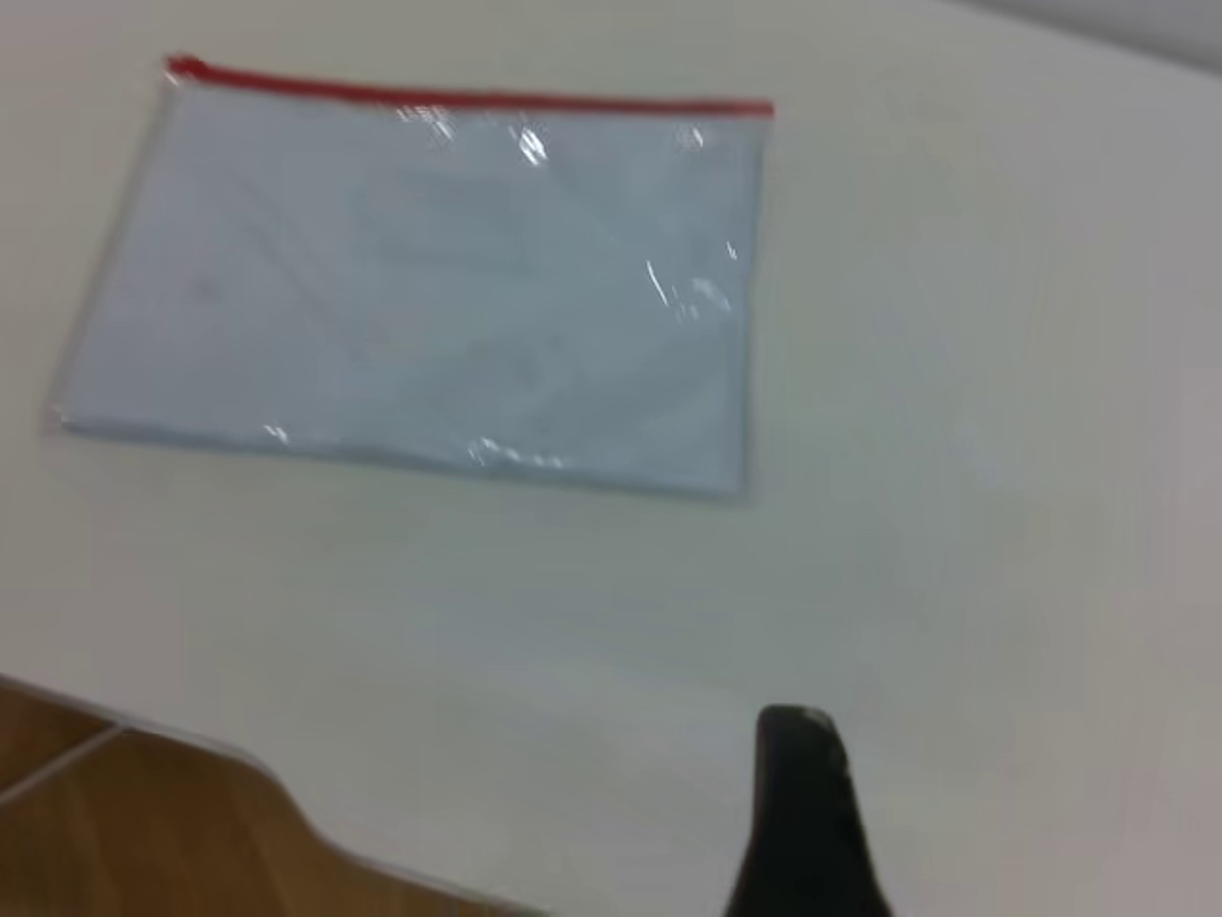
Input: Depth estimate for the bag, please.
Output: Approximately 570mm
Input: From this photo, how wide is the bag?
Output: Approximately 313mm
